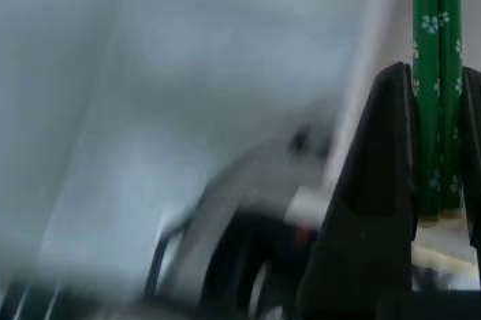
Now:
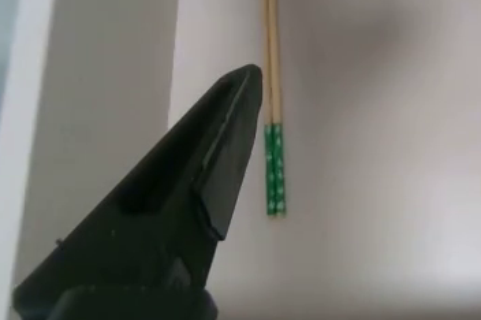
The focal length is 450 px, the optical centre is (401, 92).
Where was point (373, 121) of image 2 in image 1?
out of view
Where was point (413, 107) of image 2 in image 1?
out of view
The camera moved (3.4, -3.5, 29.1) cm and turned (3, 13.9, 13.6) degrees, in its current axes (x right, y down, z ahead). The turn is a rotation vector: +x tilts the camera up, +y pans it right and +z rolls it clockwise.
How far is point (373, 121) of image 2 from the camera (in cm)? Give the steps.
Match in image 1: out of view, so can't triangulate
Depth ≈ 37.2 cm
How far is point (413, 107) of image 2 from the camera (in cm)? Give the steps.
Match in image 1: out of view, so can't triangulate
Depth ≈ 37.4 cm
